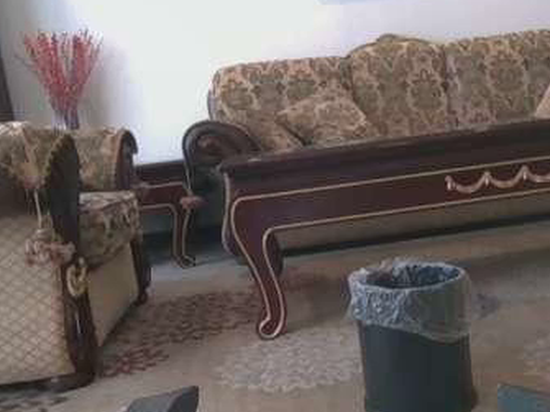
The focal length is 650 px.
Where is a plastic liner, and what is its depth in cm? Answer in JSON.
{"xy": [417, 297], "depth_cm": 114.7}
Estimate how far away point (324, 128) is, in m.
3.21
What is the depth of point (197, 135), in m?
2.83
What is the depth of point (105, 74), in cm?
364.0
